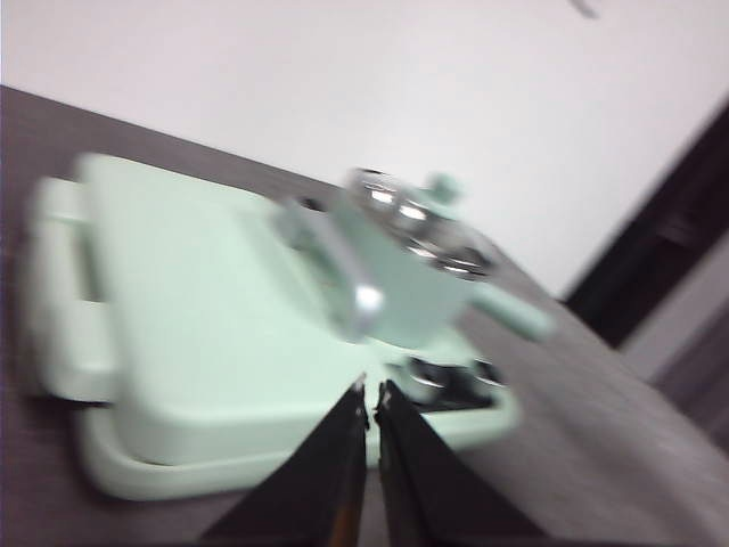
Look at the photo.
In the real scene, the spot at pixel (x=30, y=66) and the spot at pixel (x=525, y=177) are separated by 933 mm, point to point.
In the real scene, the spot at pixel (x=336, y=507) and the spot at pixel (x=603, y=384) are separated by 801 mm, point to point.
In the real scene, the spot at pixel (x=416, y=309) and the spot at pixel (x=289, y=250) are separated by 114 mm, point to point.
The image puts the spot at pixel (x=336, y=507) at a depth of 81 mm.
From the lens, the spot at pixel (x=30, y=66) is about 599 mm away.
